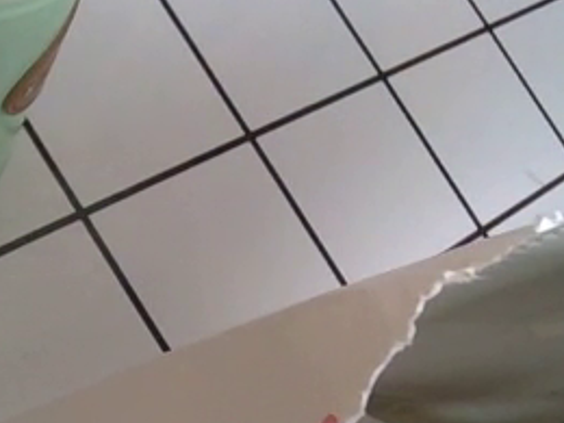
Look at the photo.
In camera coordinates, the point at 315,85 has a depth of 46.1 centimeters.
Seen from the camera, the point at 150,228 lies at a depth of 37.8 centimeters.
The distance between the camera and the point at 293,24 comes out to 47.1 centimeters.
Given the point at 116,235 and the point at 298,367, the farther one from the lens is the point at 116,235.
